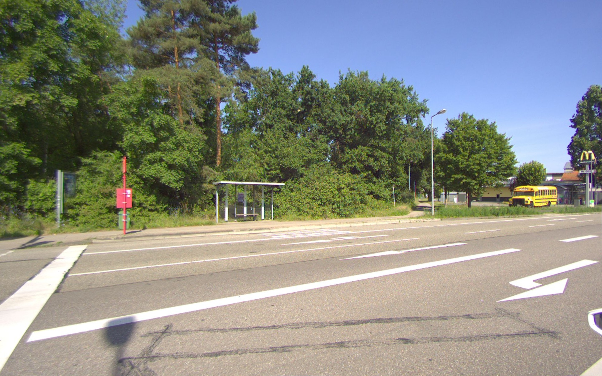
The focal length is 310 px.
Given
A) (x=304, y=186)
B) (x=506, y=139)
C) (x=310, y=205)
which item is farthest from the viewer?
(x=506, y=139)

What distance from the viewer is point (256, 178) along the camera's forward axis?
23.6 metres

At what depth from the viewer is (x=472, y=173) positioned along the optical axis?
101 ft

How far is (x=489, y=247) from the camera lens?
8041mm

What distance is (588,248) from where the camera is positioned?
8.31 m

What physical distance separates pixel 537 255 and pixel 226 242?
8.34 meters

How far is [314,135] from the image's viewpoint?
30206 mm

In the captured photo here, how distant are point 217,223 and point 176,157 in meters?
4.03

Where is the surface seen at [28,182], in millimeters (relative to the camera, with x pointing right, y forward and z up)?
(-13846, 15525, 384)

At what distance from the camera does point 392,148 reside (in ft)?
116

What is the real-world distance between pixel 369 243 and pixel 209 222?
36.1 ft

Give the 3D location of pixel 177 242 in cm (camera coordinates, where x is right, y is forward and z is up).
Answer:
(-419, 1028, -165)

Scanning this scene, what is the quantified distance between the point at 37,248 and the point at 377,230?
11631 millimetres

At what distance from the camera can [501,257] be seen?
682 centimetres

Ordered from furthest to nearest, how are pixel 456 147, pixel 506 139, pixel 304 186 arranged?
1. pixel 456 147
2. pixel 506 139
3. pixel 304 186

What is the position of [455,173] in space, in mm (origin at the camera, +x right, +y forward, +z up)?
(14600, 29652, 1587)

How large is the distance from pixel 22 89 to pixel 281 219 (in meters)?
14.2

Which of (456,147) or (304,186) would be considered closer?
(304,186)

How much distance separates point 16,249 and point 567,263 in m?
14.0

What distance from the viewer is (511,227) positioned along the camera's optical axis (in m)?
13.7

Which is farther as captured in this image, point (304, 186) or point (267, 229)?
point (304, 186)

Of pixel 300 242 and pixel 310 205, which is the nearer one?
pixel 300 242

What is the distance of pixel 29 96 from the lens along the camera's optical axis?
1406cm
